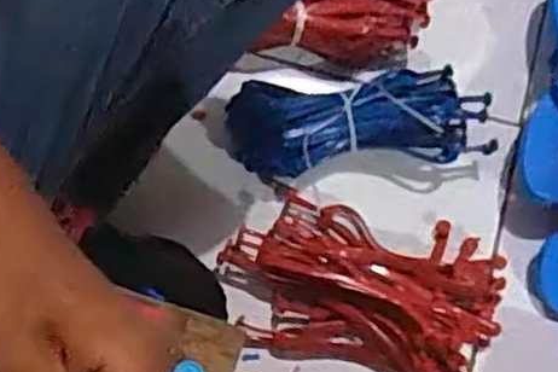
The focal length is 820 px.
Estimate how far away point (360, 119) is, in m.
0.71
